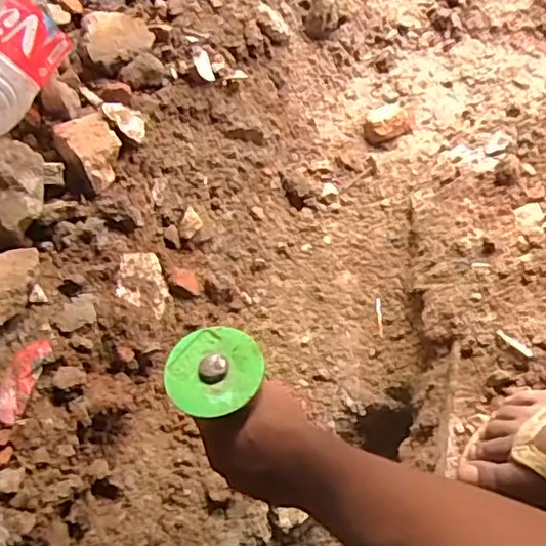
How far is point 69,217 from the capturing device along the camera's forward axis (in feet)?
2.338

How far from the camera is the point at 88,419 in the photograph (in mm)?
600

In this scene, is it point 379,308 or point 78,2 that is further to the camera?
point 78,2

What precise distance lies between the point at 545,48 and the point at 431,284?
2.483 ft

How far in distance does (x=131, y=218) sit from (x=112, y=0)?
379 millimetres

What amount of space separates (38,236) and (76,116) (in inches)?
7.70

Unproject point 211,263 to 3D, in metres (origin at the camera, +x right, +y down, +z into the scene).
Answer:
(-0.082, -0.012, 0.838)

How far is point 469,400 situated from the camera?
2.023ft

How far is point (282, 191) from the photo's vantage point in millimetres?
947

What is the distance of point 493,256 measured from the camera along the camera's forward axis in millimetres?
719

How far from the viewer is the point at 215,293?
0.803 metres

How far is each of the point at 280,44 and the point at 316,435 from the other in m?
0.773

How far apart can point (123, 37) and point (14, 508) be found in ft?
2.025

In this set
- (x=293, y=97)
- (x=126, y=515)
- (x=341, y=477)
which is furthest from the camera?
(x=293, y=97)

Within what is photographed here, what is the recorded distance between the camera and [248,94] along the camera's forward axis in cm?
97.6

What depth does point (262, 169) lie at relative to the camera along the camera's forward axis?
950 millimetres

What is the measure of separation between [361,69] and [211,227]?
1.703ft

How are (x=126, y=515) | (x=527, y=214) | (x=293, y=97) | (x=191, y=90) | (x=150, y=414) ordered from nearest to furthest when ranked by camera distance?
1. (x=126, y=515)
2. (x=150, y=414)
3. (x=527, y=214)
4. (x=191, y=90)
5. (x=293, y=97)

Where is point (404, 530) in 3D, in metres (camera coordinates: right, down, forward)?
(0.064, 0.125, 0.307)

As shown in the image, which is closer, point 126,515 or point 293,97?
point 126,515

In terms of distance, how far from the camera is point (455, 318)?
2.246 ft

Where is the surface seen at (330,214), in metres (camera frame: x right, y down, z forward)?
(0.084, -0.085, 0.919)

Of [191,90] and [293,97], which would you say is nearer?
[191,90]
